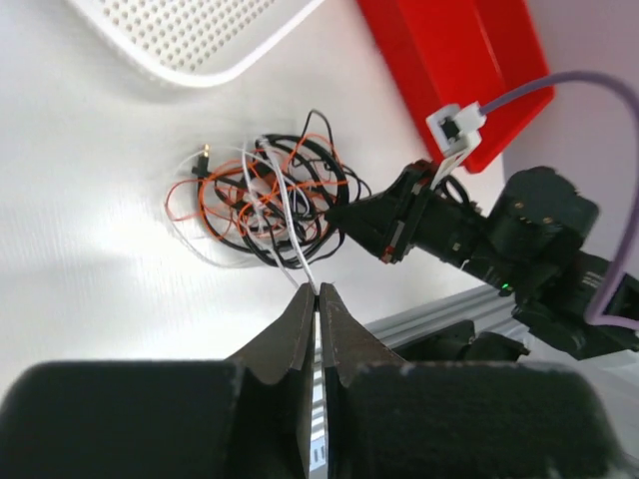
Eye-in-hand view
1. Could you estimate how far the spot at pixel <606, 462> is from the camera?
about 2.9 centimetres
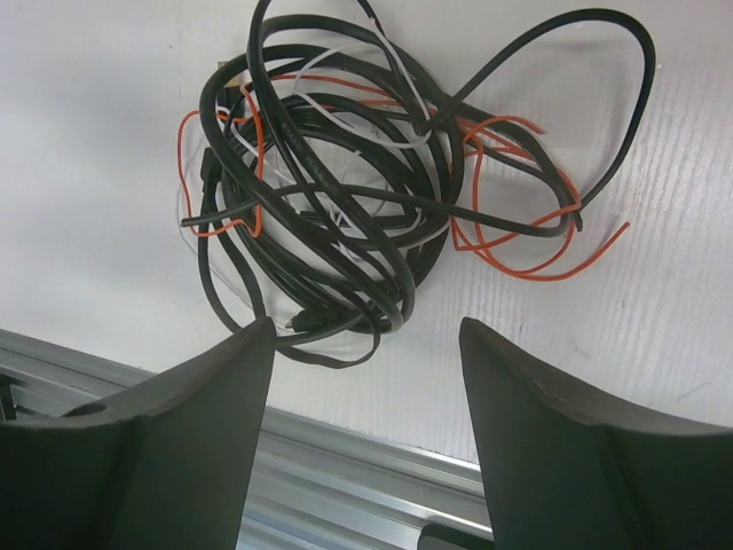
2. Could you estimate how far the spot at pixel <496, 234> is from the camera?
about 21.6 centimetres
